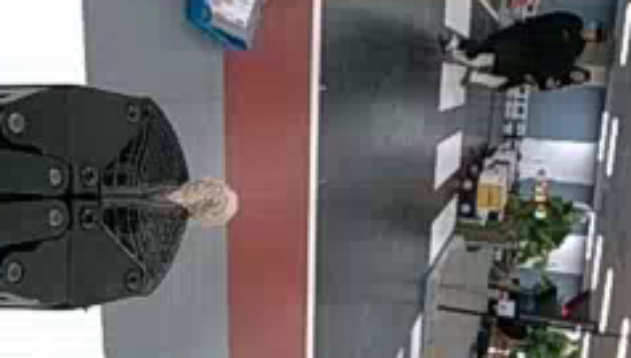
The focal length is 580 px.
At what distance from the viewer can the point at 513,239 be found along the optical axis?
8613mm

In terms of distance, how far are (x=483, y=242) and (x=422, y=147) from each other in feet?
11.280

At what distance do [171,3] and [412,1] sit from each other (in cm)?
335.6

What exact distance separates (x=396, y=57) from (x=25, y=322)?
14.220 feet

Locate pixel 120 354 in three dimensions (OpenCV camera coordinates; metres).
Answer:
(-0.585, 0.535, 1.808)

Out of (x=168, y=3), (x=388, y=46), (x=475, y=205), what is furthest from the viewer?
(x=475, y=205)

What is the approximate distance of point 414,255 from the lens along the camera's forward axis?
19.679ft

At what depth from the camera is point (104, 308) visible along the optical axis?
1.707m

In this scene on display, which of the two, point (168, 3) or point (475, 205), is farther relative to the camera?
point (475, 205)

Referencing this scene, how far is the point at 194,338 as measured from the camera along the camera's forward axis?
7.187 feet

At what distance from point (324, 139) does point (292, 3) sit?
32.40 inches

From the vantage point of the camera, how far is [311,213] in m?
3.208

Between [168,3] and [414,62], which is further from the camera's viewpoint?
[414,62]

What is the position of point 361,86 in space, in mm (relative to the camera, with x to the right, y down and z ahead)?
(322, -617, 3841)

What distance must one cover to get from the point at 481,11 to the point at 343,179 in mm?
6738

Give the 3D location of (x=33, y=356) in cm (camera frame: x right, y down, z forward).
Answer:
(-23.3, 14.9, 50.3)

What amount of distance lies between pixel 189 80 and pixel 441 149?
5252 mm

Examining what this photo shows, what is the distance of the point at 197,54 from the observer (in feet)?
6.760

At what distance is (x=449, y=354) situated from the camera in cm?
865.4

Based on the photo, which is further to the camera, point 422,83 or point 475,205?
point 475,205

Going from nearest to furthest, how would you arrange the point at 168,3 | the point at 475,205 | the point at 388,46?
1. the point at 168,3
2. the point at 388,46
3. the point at 475,205

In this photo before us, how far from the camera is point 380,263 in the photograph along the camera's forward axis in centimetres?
470.0

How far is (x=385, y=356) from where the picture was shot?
16.757ft
